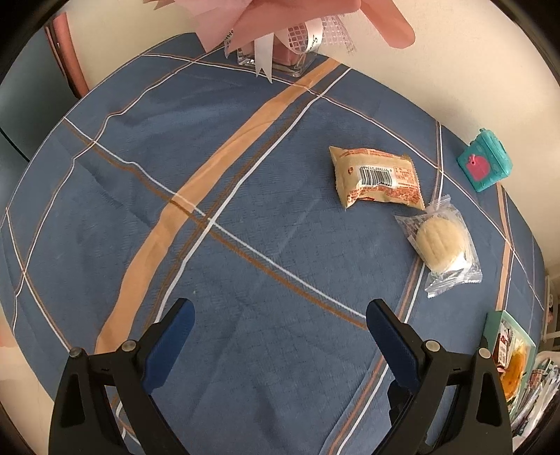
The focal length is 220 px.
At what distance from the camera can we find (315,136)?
0.213 metres

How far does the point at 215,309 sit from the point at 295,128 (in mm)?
197

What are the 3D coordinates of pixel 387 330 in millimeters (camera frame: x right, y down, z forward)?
(49, 40, 81)

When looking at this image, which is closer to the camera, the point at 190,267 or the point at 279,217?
the point at 190,267

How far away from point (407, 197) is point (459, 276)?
0.096 metres

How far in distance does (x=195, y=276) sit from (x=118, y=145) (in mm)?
192

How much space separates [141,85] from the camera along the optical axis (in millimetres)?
224

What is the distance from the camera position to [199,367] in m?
0.137

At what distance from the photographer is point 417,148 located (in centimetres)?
23.1

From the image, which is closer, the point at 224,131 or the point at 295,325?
the point at 295,325

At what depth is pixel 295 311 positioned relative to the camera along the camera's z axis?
0.159 m

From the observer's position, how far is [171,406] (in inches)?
4.77

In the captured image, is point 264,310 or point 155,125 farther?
point 155,125

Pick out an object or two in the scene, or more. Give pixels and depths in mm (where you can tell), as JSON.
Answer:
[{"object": "tan snack packet", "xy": [378, 179], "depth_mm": 167}, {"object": "bench", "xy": [245, 217], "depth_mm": 177}, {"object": "clear wrapper", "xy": [443, 245]}, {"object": "teal toy box", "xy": [485, 159]}, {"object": "glass vase", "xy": [277, 60]}]

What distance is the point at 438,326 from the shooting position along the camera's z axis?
167mm

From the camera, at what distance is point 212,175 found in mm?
185

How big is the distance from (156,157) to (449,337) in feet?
1.215

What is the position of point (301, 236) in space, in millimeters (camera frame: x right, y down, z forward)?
(19, -4, 178)
